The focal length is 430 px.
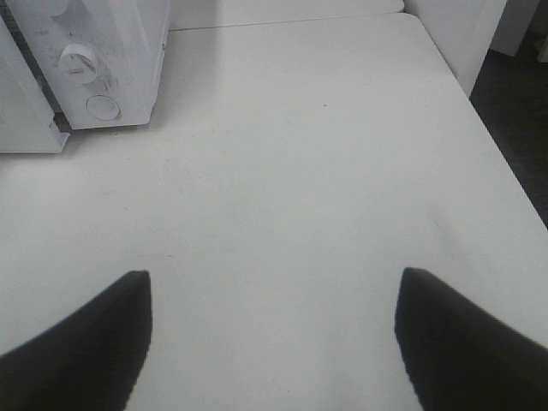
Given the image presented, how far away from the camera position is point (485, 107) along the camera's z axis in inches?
62.51

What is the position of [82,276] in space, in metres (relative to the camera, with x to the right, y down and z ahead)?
(-0.179, 0.082, 0.402)

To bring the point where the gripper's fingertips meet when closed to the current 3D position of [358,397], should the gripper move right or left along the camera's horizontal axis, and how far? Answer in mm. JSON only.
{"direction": "right", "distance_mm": 63}

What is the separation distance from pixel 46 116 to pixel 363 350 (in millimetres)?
417

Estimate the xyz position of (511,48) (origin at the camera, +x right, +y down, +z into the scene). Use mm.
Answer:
(936, -553, 1701)

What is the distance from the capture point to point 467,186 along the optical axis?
18.03 inches

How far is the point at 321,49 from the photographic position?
2.114 ft

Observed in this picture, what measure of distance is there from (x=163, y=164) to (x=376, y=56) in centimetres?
34.7

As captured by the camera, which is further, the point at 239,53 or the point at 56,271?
the point at 239,53

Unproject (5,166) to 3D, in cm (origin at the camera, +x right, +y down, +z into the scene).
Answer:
(-31.2, -2.6, 50.3)

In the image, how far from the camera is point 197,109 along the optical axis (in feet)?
1.838

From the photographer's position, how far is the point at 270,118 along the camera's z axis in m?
0.542

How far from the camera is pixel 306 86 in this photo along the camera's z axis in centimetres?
58.5

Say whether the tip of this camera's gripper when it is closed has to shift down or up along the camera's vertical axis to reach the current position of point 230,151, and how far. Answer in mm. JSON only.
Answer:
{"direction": "up", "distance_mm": 75}

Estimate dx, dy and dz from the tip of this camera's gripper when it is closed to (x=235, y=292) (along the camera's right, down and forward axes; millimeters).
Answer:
(-35, 62, 264)

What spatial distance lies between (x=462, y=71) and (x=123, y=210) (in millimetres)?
469

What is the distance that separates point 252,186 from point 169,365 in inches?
7.81

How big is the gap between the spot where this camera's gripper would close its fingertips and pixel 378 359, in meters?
0.258

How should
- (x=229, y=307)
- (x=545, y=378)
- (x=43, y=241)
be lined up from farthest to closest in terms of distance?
(x=43, y=241), (x=229, y=307), (x=545, y=378)

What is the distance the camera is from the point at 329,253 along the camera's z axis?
0.408m

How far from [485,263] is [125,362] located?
375 millimetres

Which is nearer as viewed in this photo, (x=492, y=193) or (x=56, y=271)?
(x=56, y=271)

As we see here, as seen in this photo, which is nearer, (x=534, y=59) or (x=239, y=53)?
(x=239, y=53)

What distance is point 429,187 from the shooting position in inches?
18.01

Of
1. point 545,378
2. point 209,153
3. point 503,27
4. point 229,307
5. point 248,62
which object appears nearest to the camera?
point 545,378

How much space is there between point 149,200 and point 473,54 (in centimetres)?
44.9

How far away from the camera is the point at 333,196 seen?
1.488 feet
